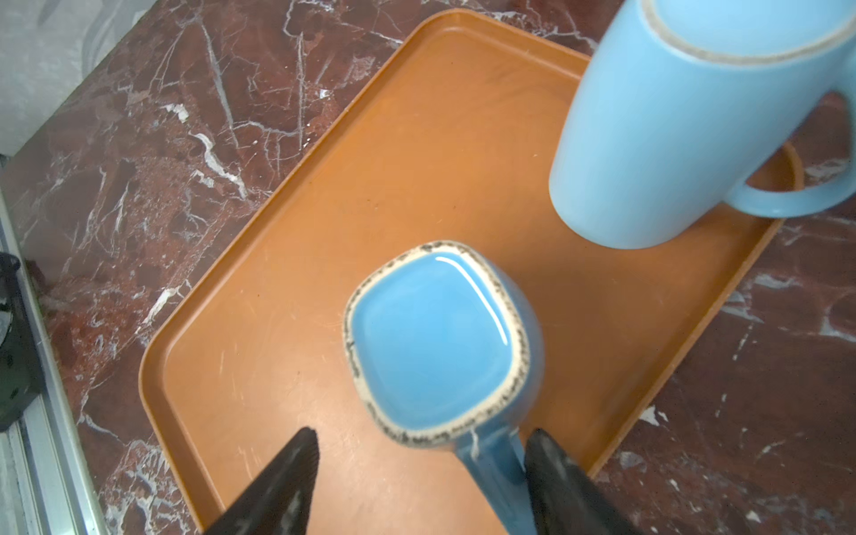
If I poke the plain blue mug at (671, 129) on its right side, will it slide toward the centre of the photo? yes
If the two vertical halves of the frame changed places, would the part of the orange tray at (286, 277) be found to the left of the centre line? no
